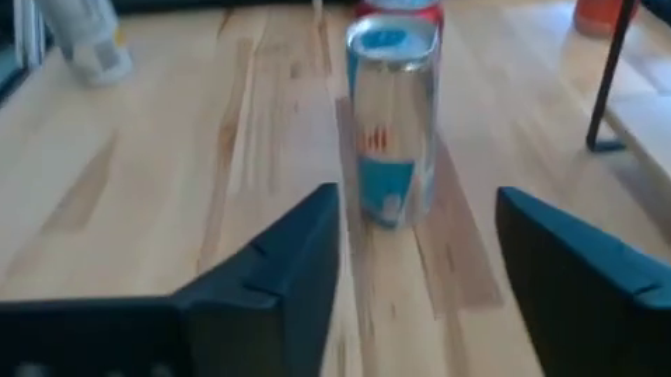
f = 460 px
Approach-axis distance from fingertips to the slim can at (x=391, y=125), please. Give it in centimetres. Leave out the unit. 14.7
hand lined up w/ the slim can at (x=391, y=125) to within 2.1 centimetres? Nope.
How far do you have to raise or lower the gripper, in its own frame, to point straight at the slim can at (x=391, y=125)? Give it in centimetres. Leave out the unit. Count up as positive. -3.4
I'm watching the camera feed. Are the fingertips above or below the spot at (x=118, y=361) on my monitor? Above.
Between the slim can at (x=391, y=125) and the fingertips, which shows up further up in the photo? The slim can at (x=391, y=125).
